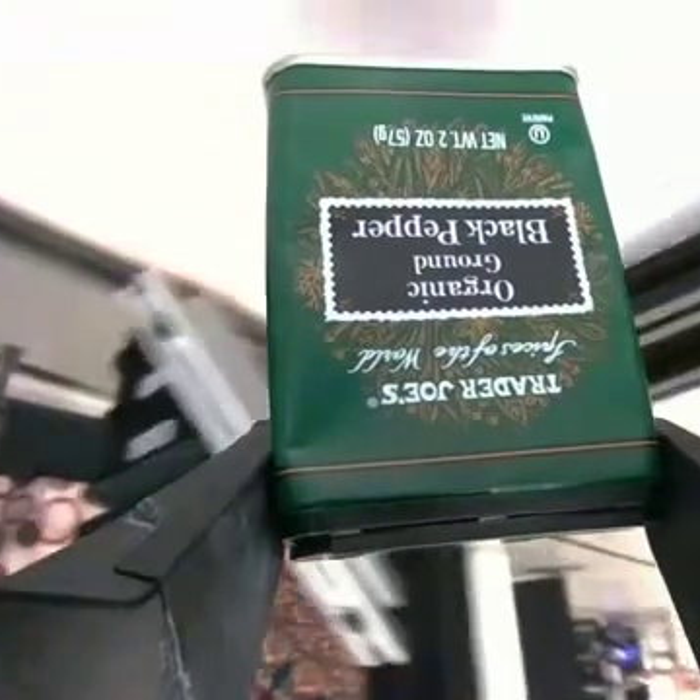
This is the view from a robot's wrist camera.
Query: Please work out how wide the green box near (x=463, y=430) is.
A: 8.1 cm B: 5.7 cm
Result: B
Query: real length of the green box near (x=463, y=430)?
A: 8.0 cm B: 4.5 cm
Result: A
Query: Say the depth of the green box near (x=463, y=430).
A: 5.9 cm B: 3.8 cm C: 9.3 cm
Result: C
